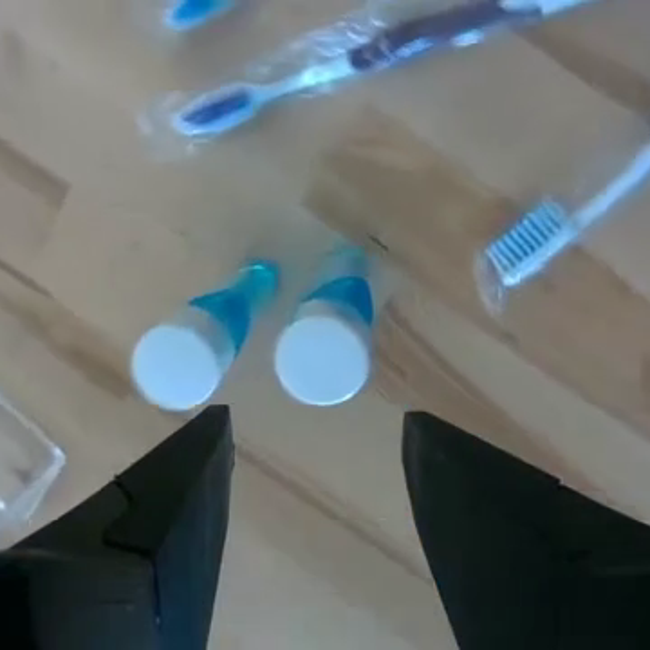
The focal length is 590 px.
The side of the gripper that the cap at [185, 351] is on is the left.
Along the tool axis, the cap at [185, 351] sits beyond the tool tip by 0.041 metres.
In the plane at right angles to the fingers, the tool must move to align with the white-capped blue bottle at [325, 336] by 0.004 metres to the right and 0.006 metres up.
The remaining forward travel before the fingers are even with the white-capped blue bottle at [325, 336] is 0.036 metres.
